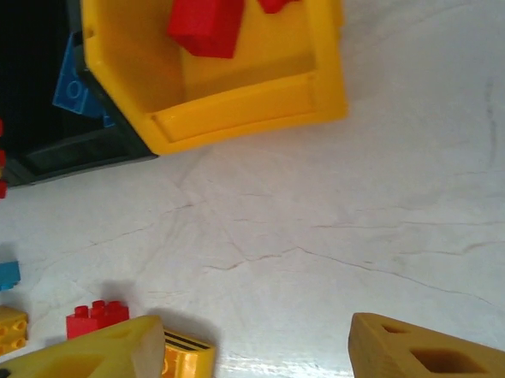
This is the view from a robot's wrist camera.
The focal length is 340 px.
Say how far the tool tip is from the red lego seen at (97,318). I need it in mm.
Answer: ~184mm
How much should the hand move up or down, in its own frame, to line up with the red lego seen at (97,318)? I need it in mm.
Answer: down 102mm
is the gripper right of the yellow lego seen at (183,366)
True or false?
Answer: true
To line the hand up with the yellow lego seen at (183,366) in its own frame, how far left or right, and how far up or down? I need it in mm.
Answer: left 45mm, then down 118mm
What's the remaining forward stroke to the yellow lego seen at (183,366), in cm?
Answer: ~8.2cm
